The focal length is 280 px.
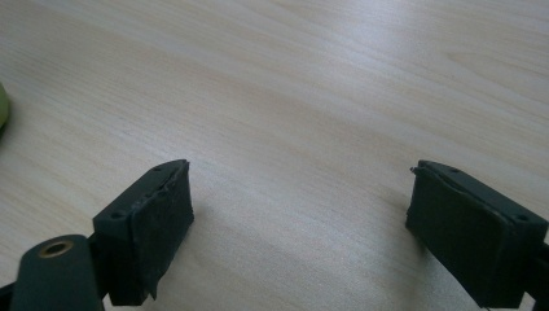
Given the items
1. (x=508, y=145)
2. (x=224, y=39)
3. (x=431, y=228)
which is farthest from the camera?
(x=224, y=39)

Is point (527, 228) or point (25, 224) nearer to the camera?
point (527, 228)

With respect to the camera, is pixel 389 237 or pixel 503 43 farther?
pixel 503 43

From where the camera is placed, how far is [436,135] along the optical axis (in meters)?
0.12

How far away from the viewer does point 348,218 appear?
10.4 centimetres

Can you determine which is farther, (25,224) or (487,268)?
(25,224)

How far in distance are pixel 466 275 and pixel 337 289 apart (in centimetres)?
4.0

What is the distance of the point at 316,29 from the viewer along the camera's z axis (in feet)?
0.51

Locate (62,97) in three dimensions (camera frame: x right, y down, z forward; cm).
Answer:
(-9.9, -2.7, 13.1)

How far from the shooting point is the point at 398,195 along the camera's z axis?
0.11 m

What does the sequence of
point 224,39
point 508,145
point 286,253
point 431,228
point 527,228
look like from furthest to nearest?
point 224,39, point 508,145, point 286,253, point 431,228, point 527,228

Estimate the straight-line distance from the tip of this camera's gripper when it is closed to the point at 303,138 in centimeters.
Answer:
1.7

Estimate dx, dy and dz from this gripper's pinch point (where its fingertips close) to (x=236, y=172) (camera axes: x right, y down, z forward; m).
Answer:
(-0.024, 0.001, 0.001)

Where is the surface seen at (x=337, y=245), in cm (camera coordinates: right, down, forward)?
(2.2, 3.2, 10.0)

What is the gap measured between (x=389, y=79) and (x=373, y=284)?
9.4 cm

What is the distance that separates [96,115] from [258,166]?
0.08 metres

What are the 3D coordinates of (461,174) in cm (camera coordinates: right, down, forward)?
(5.1, 0.5, 7.6)

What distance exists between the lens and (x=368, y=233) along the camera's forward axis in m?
0.10

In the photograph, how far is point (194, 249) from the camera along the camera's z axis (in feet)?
0.32

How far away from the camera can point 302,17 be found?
0.16m

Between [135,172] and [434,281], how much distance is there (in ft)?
0.38

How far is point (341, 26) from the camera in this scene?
0.513 ft

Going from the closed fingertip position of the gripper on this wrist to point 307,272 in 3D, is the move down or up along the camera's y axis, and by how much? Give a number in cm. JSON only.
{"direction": "down", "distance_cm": 3.3}

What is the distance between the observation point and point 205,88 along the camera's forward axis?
0.13 meters

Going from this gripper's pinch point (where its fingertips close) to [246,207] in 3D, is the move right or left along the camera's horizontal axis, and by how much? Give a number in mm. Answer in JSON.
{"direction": "left", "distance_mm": 19}

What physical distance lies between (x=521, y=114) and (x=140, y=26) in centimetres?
19.7

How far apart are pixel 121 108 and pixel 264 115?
0.216ft
